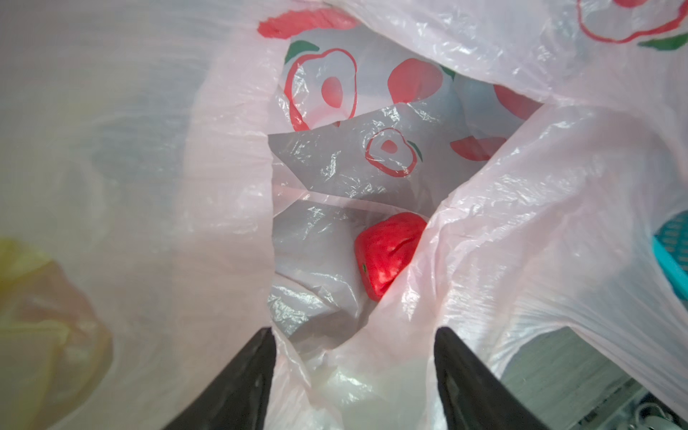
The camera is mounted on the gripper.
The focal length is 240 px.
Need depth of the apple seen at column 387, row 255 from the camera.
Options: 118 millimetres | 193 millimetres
193 millimetres
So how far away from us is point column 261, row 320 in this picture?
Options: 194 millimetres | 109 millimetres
194 millimetres
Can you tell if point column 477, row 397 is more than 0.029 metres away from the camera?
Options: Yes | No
Yes
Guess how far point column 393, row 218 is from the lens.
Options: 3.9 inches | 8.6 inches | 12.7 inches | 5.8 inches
8.6 inches
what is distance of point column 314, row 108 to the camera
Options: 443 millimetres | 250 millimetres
250 millimetres
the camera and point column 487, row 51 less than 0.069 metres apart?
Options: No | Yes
No
